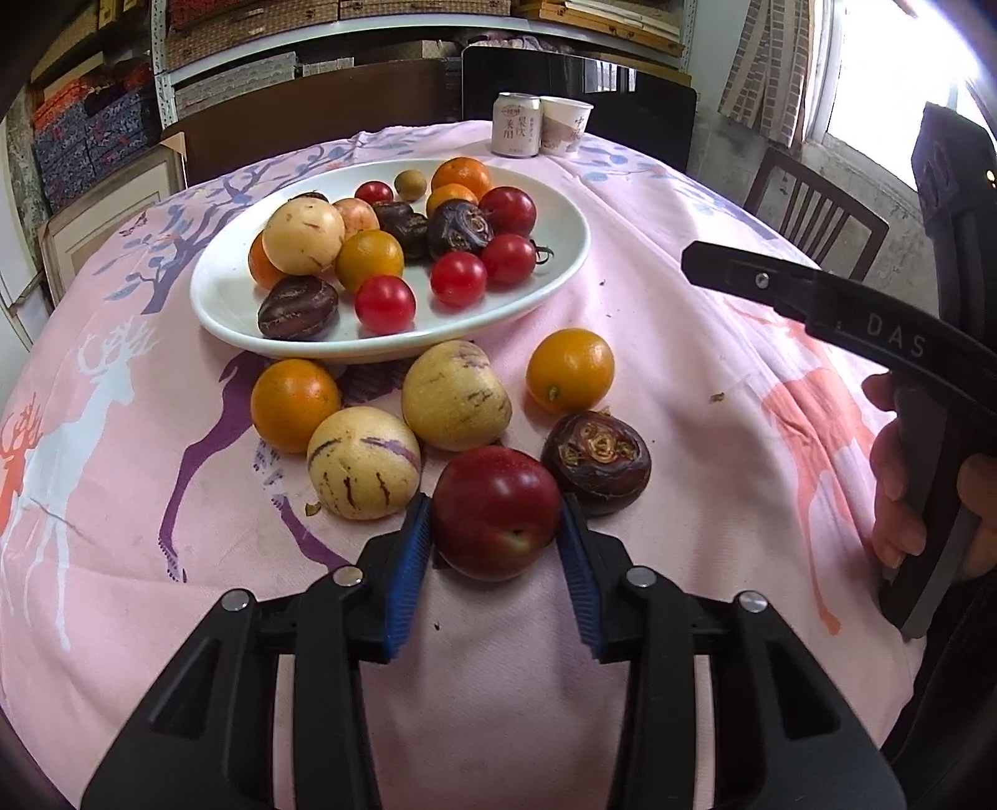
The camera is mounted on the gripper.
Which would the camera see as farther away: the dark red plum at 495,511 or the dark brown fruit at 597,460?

My answer is the dark brown fruit.

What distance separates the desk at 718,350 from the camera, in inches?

7.3 inches.

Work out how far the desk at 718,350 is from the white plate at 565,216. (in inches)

The distance is about 5.2 inches.

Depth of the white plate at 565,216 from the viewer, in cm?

It's roughly 23.1 centimetres from the lens.

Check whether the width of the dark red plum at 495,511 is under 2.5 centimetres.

No

